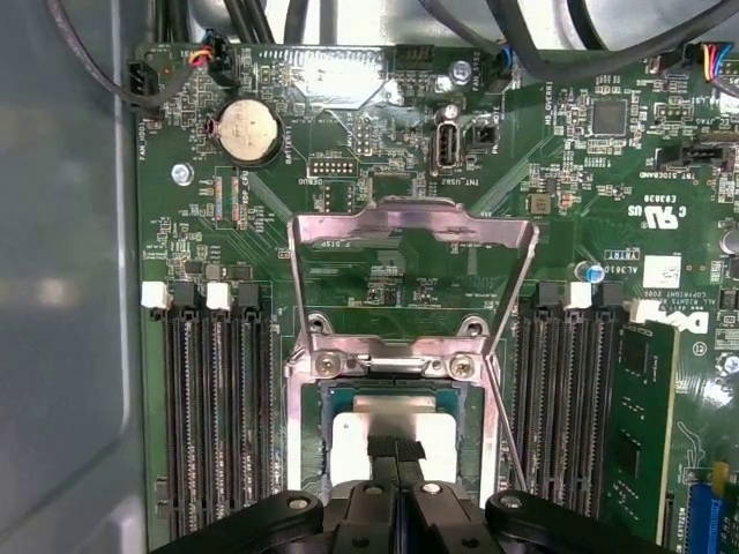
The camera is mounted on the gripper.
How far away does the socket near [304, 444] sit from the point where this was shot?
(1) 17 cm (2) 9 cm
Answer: 1
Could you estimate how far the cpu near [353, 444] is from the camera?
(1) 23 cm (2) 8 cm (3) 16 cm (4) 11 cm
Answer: 3
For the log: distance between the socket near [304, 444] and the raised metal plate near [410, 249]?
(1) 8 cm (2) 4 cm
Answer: 1
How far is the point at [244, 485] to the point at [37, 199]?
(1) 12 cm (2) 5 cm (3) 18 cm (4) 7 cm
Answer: 1
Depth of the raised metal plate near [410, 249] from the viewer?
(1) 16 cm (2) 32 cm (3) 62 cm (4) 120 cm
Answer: 1
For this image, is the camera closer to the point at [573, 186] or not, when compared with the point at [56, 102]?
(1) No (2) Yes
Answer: 1
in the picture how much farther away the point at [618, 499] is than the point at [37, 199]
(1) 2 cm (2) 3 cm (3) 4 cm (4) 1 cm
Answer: 3
